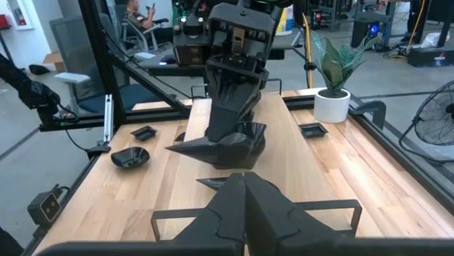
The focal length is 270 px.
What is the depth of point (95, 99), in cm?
204.1
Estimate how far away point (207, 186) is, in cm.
35.1
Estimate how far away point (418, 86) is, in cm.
306.2
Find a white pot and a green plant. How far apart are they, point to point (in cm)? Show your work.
White pot: at (331, 109), depth ≈ 76.3 cm
Green plant: at (339, 62), depth ≈ 69.9 cm
Gap in the image plane ≈ 11.2 cm
Depth gap = 76.3 − 69.9 = 6.4 cm
Distance = √(gap in the image plane² + depth gap²) = √(11.2² + 6.4²) = 12.9 cm
